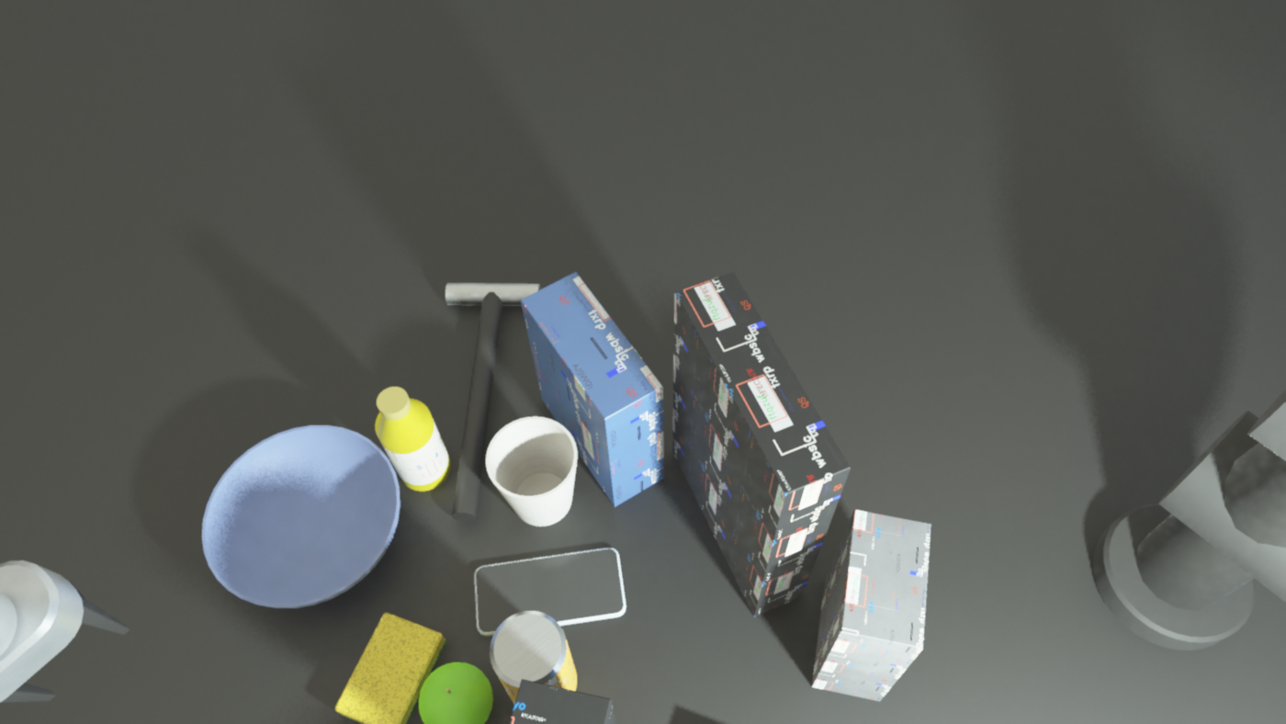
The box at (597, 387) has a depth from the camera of 0.874 metres.
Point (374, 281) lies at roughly 1.186 metres from the camera.
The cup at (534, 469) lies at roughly 1.032 metres from the camera.
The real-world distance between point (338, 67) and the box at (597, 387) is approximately 0.792 metres.
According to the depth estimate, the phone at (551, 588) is 0.968 metres from the camera.
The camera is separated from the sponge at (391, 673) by 0.910 metres.
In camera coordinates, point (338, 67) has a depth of 1.392 metres.
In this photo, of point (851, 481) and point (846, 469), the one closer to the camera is point (846, 469).
